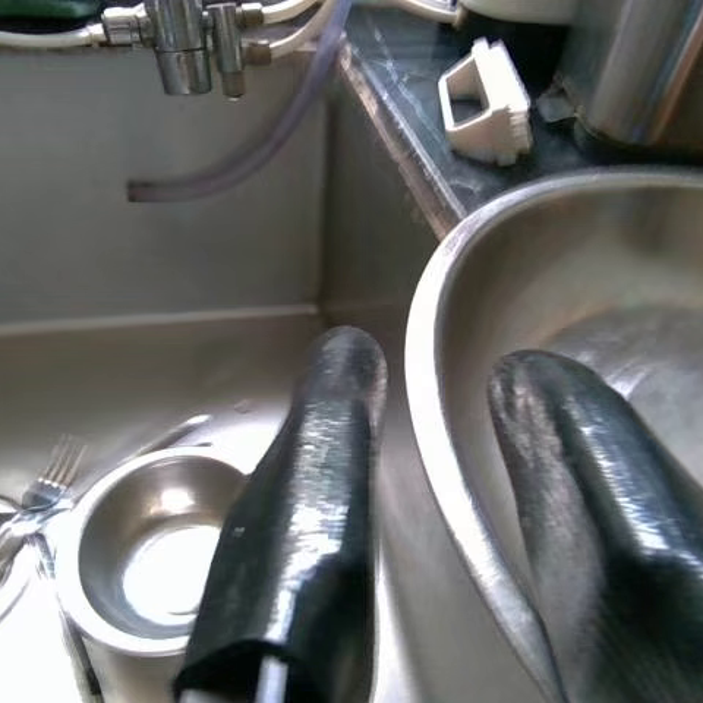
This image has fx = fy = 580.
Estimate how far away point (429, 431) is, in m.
0.108
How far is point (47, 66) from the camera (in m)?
0.368
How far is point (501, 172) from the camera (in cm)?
24.8
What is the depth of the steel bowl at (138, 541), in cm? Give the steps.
Real span ≈ 12.1 cm
Endpoints: (101, 643), (173, 448)
Span in the image = √((173 - 101)² + (643 - 448)²) = 208 px
Depth = focal length · real span / span in the image = 580 · 12.1 / 208 = 33.7 cm
